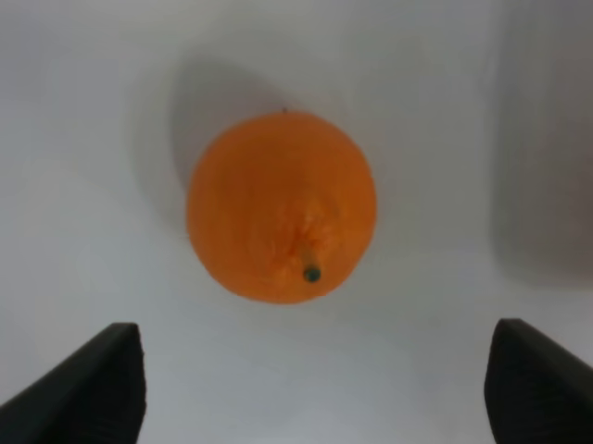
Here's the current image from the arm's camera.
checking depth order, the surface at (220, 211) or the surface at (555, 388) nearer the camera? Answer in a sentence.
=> When the surface at (220, 211) and the surface at (555, 388) are compared by distance to the camera, the closer is the surface at (555, 388).
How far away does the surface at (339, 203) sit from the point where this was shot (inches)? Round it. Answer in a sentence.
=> The camera is separated from the surface at (339, 203) by 8 inches.
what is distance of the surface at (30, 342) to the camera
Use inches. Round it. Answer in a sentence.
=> In camera coordinates, the surface at (30, 342) has a depth of 11 inches.
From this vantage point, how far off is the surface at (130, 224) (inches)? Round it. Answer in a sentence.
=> The depth of the surface at (130, 224) is 11 inches.
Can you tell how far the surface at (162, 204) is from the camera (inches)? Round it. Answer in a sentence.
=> The estimated depth of the surface at (162, 204) from the camera is 11 inches.
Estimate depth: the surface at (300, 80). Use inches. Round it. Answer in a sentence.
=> As far as I can tell, the surface at (300, 80) is 10 inches from the camera.
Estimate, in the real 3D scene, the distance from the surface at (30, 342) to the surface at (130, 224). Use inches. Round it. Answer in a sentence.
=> The estimated distance from the surface at (130, 224) to the surface at (30, 342) is 3 inches.
